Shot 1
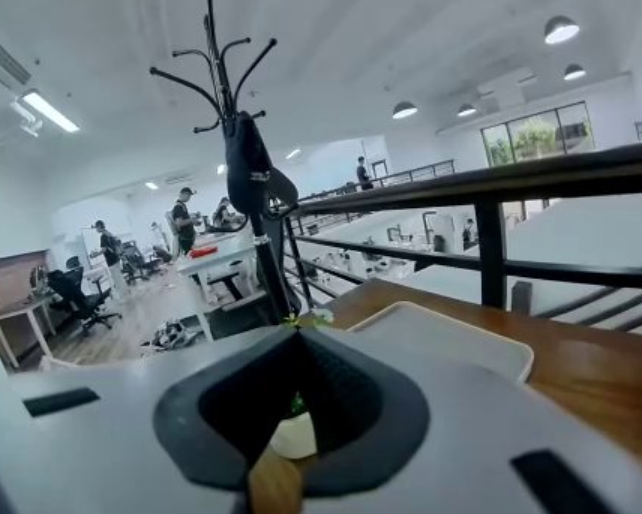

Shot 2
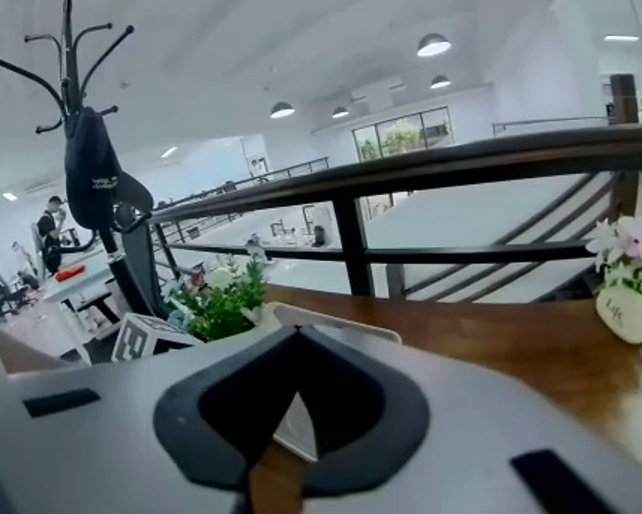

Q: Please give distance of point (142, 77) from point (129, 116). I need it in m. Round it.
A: ~0.7 m
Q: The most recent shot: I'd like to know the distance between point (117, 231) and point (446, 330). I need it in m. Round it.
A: ~0.7 m
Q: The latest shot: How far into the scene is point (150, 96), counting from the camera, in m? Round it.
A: ~2.5 m
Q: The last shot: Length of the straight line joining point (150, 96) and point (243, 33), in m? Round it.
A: ~1.9 m
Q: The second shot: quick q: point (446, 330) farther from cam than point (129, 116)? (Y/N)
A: N
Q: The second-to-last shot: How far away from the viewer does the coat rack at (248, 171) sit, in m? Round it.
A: ~0.5 m
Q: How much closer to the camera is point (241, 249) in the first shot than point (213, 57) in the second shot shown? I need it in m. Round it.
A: 0.7 m
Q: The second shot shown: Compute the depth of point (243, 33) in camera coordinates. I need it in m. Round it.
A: ~2.4 m
